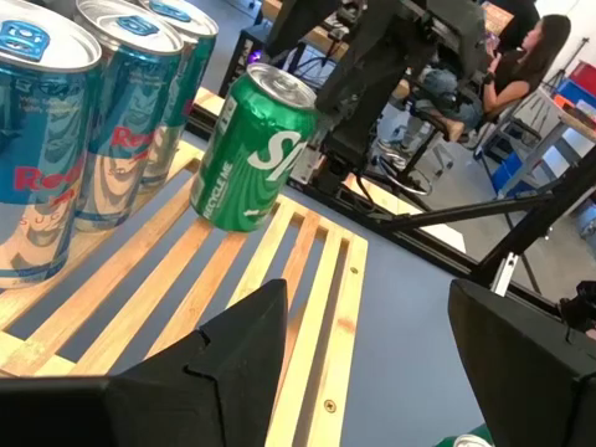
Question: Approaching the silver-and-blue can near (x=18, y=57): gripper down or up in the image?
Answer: Up.

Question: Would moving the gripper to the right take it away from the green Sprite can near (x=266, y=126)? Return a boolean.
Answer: True

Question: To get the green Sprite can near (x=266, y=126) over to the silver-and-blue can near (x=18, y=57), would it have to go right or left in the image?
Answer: Left.

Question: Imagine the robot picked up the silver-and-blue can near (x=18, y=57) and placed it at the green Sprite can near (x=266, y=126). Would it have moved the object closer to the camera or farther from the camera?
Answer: Farther.

